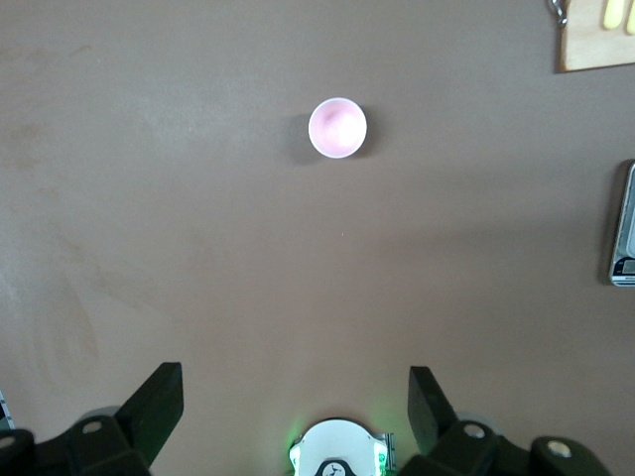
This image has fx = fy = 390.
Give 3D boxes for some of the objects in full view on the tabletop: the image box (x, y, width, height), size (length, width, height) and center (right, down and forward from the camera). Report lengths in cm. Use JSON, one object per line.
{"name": "pink cup", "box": [309, 97, 58, 62], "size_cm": [7.8, 7.7, 6.2], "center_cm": [3.0, -16.0, 56.2]}

